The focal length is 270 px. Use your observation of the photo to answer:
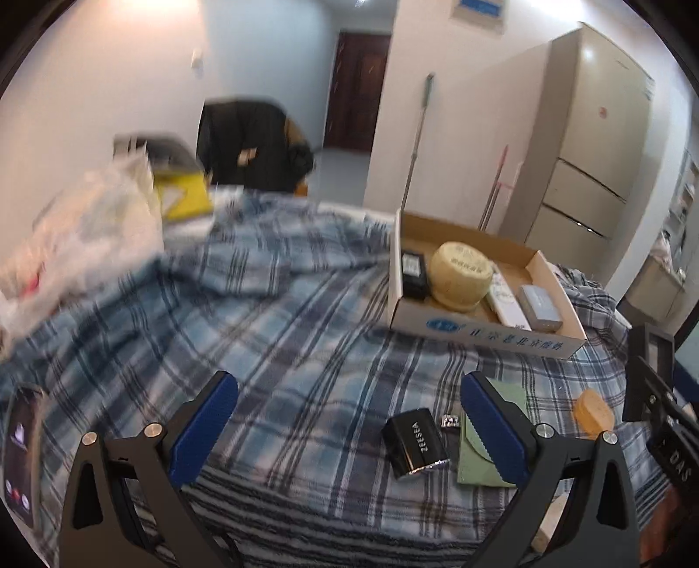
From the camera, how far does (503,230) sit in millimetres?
1477

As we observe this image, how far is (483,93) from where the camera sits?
3.512 feet

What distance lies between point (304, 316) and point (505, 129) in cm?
165.5

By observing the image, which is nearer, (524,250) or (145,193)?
(145,193)

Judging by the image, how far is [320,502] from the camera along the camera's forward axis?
125 millimetres

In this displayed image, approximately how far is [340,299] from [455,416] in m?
0.15

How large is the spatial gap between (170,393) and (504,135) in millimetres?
1783

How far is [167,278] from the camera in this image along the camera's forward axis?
20.5 cm

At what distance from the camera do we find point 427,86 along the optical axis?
1144mm

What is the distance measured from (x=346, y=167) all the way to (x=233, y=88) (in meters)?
1.87

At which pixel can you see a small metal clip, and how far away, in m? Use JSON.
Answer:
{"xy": [451, 422], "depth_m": 0.173}

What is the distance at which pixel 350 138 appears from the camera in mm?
3723

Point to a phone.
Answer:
[20,450]

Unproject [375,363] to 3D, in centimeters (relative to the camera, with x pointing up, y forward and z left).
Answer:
(-5.3, 20.3, -2.1)

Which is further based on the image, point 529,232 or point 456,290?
point 529,232

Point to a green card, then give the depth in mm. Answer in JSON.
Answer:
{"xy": [479, 461], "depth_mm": 145}

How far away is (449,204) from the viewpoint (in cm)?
155.9

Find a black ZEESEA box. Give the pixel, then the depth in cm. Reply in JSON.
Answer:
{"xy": [415, 444], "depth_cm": 13.9}

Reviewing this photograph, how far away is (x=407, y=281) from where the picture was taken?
0.881ft

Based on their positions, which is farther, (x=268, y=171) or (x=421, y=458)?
(x=268, y=171)

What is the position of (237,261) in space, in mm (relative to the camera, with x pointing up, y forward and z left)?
(32, 246, 109)
